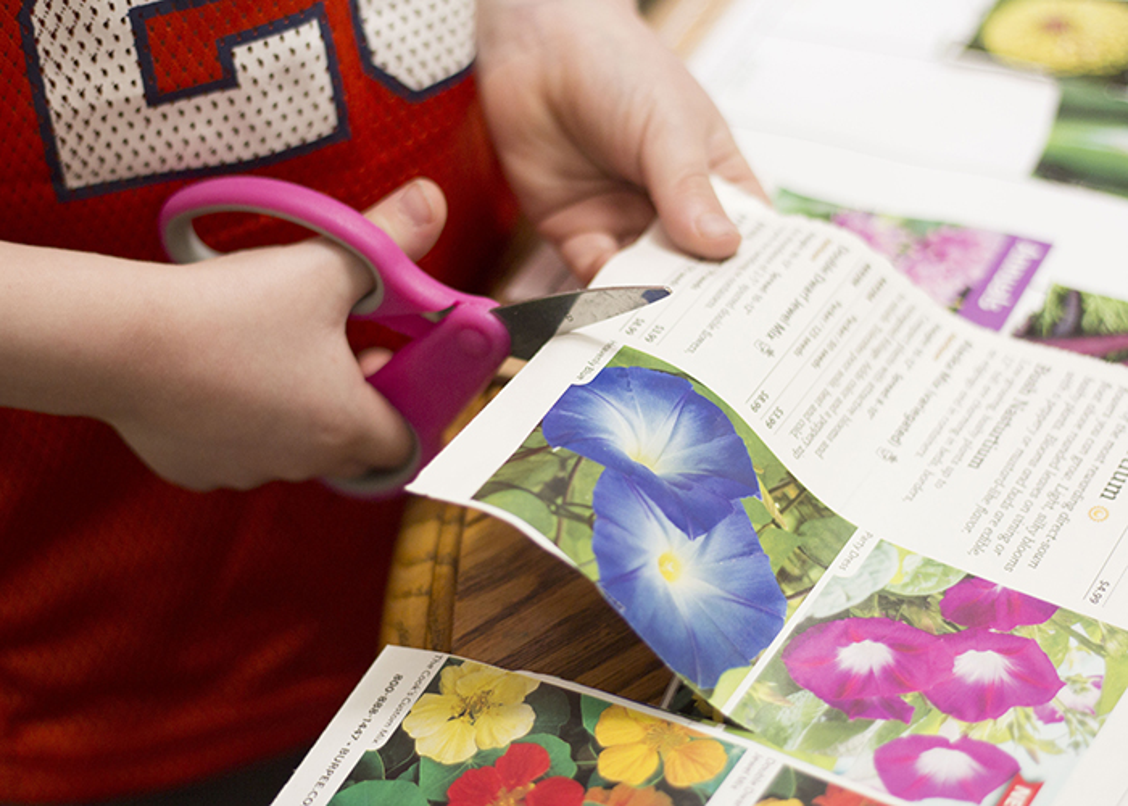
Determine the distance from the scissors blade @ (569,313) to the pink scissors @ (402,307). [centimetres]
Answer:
6.4 centimetres.
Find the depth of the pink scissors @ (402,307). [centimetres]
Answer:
45.5 centimetres.
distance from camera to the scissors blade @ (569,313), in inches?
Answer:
16.8 inches.
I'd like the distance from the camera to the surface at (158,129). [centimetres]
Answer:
46.1 centimetres.
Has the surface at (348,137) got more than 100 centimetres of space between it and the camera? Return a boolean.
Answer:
False
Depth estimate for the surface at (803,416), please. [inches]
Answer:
16.9 inches.
